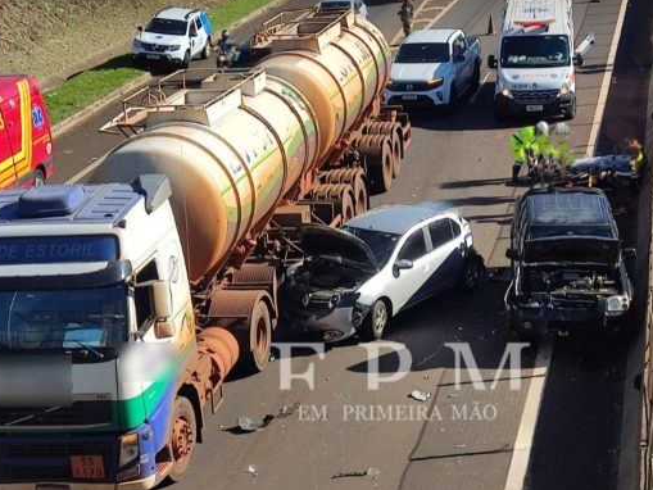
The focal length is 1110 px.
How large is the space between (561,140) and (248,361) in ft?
44.5

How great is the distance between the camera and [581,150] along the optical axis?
25838 mm

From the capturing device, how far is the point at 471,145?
88.8 ft

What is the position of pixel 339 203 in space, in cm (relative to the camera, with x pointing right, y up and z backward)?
(23, 75, -2019)

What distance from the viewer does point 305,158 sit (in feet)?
63.2

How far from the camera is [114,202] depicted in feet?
41.0

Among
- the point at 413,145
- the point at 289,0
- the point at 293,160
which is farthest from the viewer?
the point at 289,0

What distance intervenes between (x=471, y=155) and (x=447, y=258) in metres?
8.53

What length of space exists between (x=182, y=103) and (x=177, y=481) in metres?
6.49

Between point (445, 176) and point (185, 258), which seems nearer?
point (185, 258)

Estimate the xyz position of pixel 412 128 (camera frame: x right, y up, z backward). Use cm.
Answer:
(224, 302, -2895)

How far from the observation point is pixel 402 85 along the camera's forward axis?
29588 mm

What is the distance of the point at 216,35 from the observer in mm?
41037

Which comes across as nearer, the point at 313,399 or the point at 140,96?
the point at 313,399

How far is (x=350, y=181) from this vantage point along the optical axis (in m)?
21.5

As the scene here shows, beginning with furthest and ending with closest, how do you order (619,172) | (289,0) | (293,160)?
1. (289,0)
2. (619,172)
3. (293,160)

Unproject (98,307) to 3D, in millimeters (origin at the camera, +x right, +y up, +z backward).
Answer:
(-2342, -640, -11593)

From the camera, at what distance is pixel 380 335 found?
1696 cm

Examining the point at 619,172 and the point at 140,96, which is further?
the point at 140,96

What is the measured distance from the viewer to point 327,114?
67.2ft

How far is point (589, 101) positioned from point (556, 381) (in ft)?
53.5

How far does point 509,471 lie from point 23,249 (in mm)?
6047

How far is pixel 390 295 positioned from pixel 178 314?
486 cm
